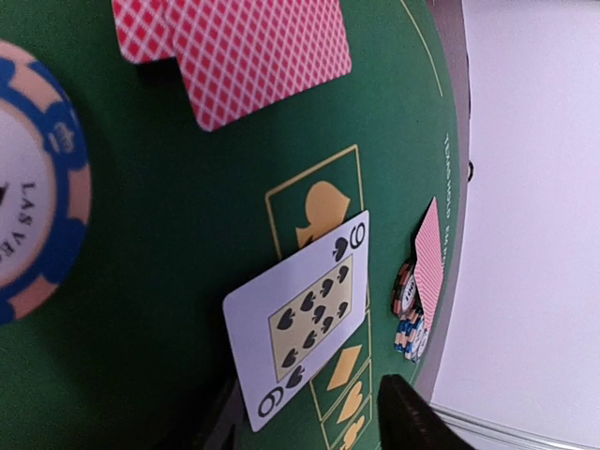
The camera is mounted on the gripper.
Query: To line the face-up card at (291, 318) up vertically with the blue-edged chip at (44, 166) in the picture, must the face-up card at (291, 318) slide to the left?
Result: yes
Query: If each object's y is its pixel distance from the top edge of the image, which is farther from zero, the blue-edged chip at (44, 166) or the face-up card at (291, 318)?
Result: the face-up card
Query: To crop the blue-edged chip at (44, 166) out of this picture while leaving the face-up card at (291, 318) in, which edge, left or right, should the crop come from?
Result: left
